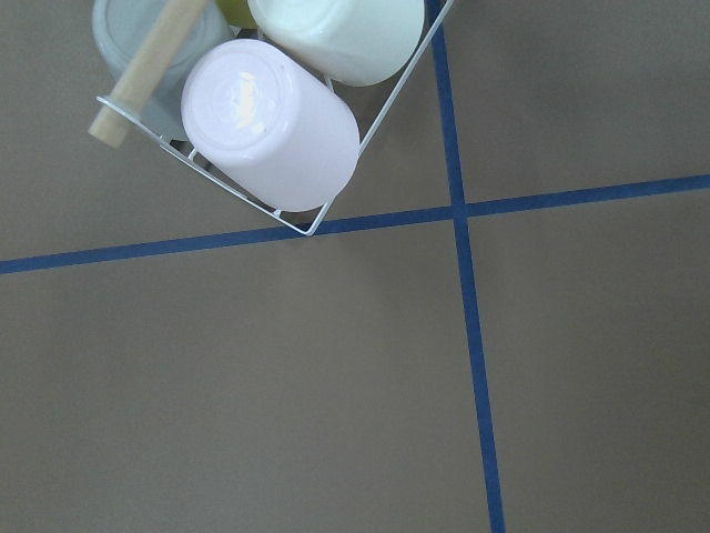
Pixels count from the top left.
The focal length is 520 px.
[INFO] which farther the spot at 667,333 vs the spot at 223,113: the spot at 667,333
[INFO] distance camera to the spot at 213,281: 0.392 m
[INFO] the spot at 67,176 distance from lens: 0.406 m
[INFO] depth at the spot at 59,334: 0.401 m
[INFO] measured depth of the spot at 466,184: 0.380 m
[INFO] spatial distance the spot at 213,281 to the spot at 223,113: 0.186 m
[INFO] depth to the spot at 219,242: 0.393 m
